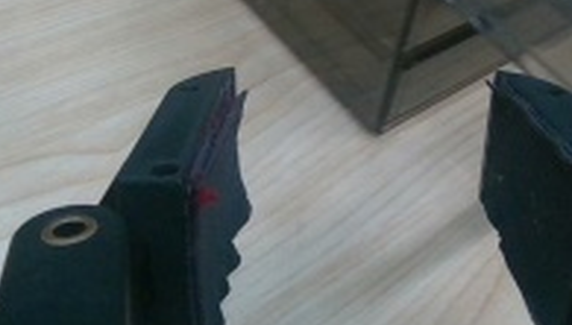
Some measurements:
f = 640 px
deeper of pixel (x=400, y=130) and pixel (x=110, y=270) = Pixel (x=400, y=130).
direct distance pixel (x=239, y=77)–pixel (x=385, y=80) = 0.061 m.
pixel (x=239, y=80) depth from viewpoint = 0.239 m.
pixel (x=218, y=115) camera depth = 0.091 m.
